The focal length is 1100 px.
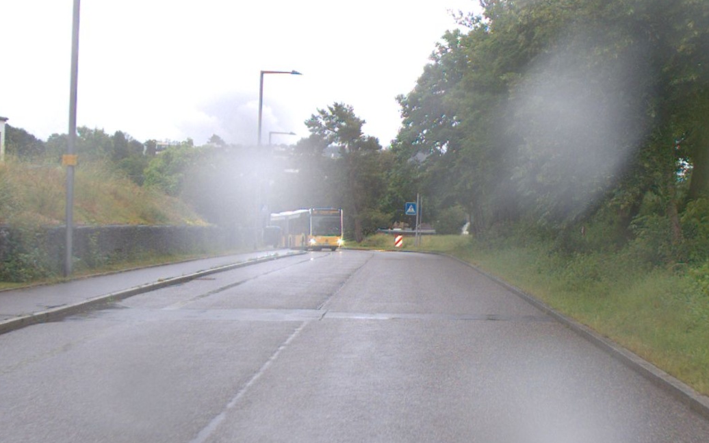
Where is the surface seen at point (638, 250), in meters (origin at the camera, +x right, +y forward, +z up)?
(6.42, 24.60, -0.62)

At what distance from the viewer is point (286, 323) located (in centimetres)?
1506

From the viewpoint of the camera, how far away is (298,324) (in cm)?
1482

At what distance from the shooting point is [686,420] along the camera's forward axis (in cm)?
797

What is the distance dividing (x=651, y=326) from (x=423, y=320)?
12.4 ft

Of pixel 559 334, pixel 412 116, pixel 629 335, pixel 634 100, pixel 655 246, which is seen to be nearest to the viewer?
pixel 629 335

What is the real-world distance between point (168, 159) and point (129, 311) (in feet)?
202

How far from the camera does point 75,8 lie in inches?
907

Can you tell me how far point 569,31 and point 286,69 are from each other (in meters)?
34.0

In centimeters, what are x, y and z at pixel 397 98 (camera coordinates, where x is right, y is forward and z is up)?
(251, 6318, 671)

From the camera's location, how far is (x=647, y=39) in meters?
19.8

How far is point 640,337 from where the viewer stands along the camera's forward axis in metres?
11.9

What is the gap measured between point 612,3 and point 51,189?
13.7m

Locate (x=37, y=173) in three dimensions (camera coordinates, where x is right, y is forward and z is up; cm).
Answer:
(-756, 2723, 110)

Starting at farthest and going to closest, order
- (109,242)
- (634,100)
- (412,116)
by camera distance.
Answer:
(412,116)
(109,242)
(634,100)

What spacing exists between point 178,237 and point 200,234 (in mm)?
4530

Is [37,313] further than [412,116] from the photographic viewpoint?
No

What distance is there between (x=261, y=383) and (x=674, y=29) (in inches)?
478

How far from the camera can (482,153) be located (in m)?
44.7

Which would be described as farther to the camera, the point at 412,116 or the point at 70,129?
the point at 412,116

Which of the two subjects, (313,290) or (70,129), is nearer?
(313,290)

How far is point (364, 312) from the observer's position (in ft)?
54.7

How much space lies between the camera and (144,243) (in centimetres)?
3183
